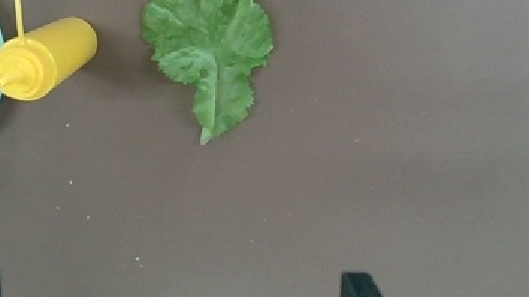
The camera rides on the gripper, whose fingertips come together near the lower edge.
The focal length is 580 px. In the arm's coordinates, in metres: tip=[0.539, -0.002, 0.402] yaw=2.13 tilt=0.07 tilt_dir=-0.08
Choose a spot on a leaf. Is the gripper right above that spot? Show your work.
Leaf: pixel (205, 27)
Where the gripper would land: (216, 68)
Error right in the image ~ -0.009 m
Error up in the image ~ 0.038 m
Image right, in the arm's axes = (cos(yaw), sin(yaw)) = (cos(2.13), sin(2.13)) = (-0.531, 0.848)
Image up, in the arm's axes = (-sin(yaw), cos(yaw)) = (-0.848, -0.531)
Move = error right * image right + error up * image up = -0.009 * (-0.531, 0.848) + 0.038 * (-0.848, -0.531) = (-0.027, -0.028) m
Target = tip + move = (0.539, -0.002) + (-0.027, -0.028) = (0.512, -0.030) m
Length of the move = sqrt((-0.027)**2 + (-0.028)**2) = 0.039 m
Lined up (within 0.02 m)? 0.039 >= 0.02, so no
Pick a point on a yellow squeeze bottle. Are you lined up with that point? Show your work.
Yellow squeeze bottle: pixel (33, 61)
Where the gripper would land: (216, 68)
Error right in the image ~ -0.126 m
Error up in the image ~ 0.027 m
Image right, in the arm's axes = (cos(yaw), sin(yaw)) = (cos(2.13), sin(2.13)) = (-0.531, 0.848)
Image up, in the arm's axes = (-sin(yaw), cos(yaw)) = (-0.848, -0.531)
Move = error right * image right + error up * image up = -0.126 * (-0.531, 0.848) + 0.027 * (-0.848, -0.531) = (0.044, -0.121) m
Target = tip + move = (0.539, -0.002) + (0.044, -0.121) = (0.583, -0.123) m
Length of the move = sqrt(0.044**2 + (-0.121)**2) = 0.129 m
Lined up (within 0.02 m)? 0.129 >= 0.02, so no
